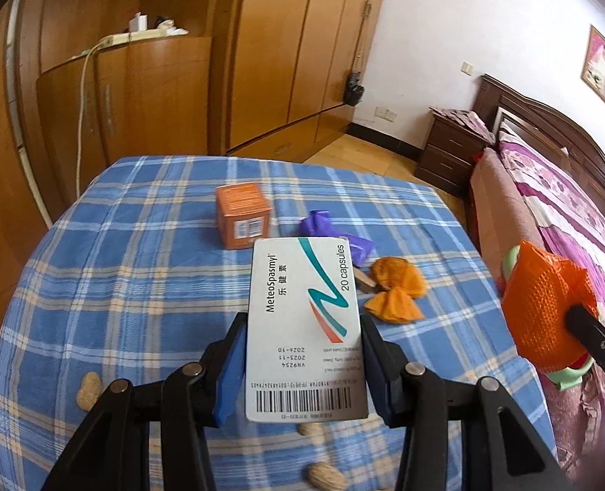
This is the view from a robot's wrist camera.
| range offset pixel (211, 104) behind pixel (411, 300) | 19.6 inches |
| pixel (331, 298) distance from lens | 4.4 inches |
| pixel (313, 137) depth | 58.4 inches |
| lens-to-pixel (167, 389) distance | 2.5 inches |
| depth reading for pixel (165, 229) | 10.0 inches |
